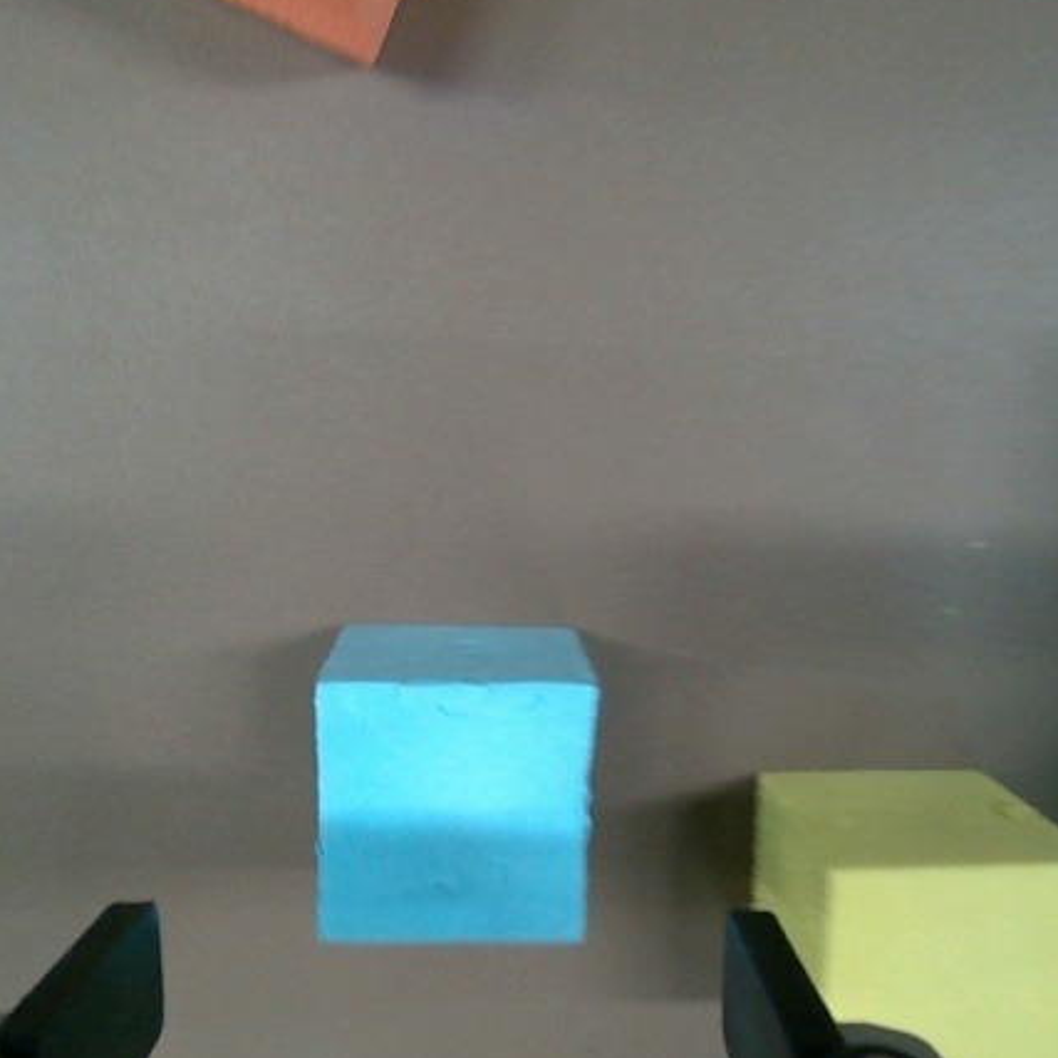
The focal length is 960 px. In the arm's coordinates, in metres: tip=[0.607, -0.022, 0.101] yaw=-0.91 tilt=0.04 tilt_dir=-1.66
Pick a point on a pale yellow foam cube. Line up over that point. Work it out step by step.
Pale yellow foam cube: at (925, 920)
Where the gripper would land: (456, 826)
Gap right in the image: about 0.106 m
Gap up in the image: about -0.025 m
Image right, in the arm's axes = (cos(yaw), sin(yaw)) = (cos(-0.91), sin(-0.91)) = (0.614, -0.790)
Image up, in the arm's axes = (-sin(yaw), cos(yaw)) = (0.790, 0.614)
Move = gap right * image right + gap up * image up = 0.106 * (0.614, -0.790) + (-0.025) * (0.790, 0.614) = (0.045, -0.099) m
Goal = tip + move = (0.607, -0.022) + (0.045, -0.099) = (0.652, -0.121) m
Distance to move = sqrt(0.045^2 + (-0.099)^2) = 0.109 m
Lined up before the move (within 0.02 m)? 0.109 >= 0.02, so no
